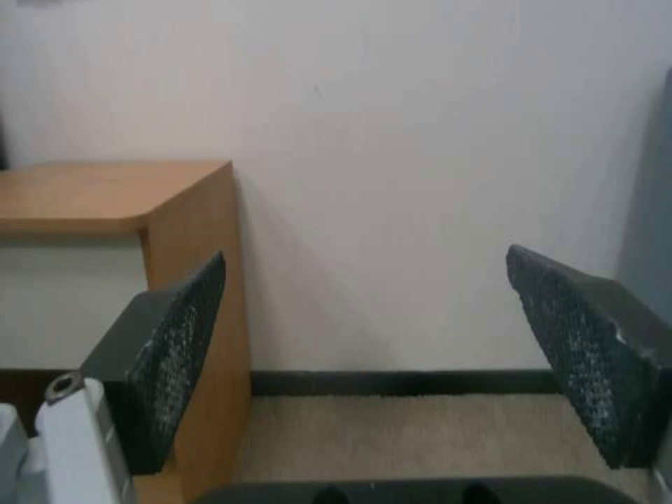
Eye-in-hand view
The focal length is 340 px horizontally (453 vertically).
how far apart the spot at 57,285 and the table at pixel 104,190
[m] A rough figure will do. 0.13 metres
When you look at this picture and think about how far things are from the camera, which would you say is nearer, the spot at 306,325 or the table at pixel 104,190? The table at pixel 104,190
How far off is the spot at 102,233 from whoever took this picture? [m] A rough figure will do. 0.41 metres
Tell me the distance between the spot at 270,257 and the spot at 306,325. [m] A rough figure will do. 0.15 metres
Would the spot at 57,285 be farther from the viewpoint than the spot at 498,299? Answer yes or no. No
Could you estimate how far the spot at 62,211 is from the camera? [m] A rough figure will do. 0.42 metres
